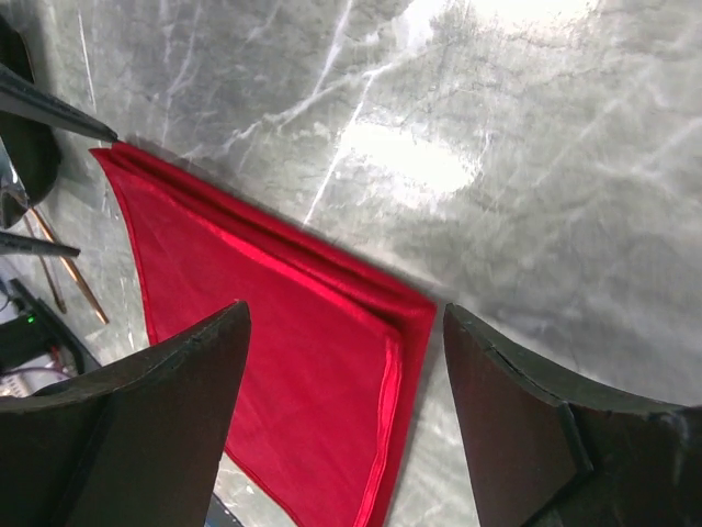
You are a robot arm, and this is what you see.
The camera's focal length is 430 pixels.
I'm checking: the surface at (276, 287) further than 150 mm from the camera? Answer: yep
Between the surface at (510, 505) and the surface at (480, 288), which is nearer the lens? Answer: Of the surface at (480, 288) and the surface at (510, 505), the shallower in depth is the surface at (510, 505).
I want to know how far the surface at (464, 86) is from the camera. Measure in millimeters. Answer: In camera coordinates, the surface at (464, 86) has a depth of 131 mm.
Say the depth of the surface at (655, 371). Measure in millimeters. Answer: The distance between the lens and the surface at (655, 371) is 126 mm.
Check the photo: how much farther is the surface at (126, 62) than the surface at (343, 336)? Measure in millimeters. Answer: Along the depth axis, the surface at (126, 62) lies beyond the surface at (343, 336) by 41 mm.
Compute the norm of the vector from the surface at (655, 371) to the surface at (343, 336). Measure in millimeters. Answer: A straight line from the surface at (655, 371) to the surface at (343, 336) would be 121 mm long.
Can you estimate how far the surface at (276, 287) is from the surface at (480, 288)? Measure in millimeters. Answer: The distance from the surface at (480, 288) to the surface at (276, 287) is 108 mm.
